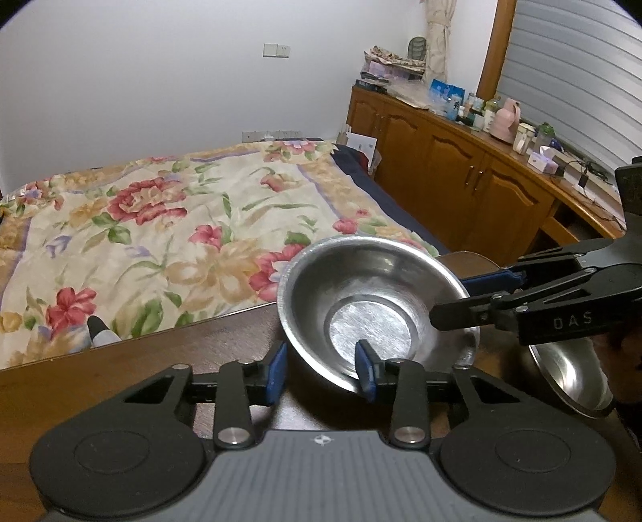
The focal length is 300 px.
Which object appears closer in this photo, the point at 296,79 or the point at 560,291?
the point at 560,291

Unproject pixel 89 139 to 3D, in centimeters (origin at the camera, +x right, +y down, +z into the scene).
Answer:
(-138.0, -81.4, 118.5)

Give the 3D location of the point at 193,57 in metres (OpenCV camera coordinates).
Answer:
(-0.747, -1.248, 1.214)

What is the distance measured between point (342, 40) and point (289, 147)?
1.131 meters

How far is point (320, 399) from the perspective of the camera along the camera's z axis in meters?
0.169

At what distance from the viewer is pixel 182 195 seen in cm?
80.1

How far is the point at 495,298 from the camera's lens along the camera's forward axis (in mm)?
146

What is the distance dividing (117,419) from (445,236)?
1539mm

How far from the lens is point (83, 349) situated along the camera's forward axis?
39.0 centimetres

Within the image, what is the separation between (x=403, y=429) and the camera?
0.208 feet

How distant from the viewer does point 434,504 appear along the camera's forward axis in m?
0.040

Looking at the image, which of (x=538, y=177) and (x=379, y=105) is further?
(x=379, y=105)

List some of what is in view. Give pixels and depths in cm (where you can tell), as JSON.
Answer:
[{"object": "dark wooden table", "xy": [141, 361], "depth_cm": 16.1}, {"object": "bed", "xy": [161, 225], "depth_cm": 68.3}, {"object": "pale curtain", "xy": [439, 40], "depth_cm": 133.8}, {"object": "grey slatted shutter", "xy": [574, 68]}, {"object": "wooden cabinet", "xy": [454, 169], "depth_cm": 126.6}, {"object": "white wall", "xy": [161, 80], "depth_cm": 121.3}]

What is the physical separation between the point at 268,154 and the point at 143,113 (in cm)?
98.4

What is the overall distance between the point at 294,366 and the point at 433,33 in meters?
2.095

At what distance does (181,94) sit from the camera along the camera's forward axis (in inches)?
52.71

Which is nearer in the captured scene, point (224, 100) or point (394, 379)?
point (394, 379)

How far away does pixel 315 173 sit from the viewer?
1017 millimetres
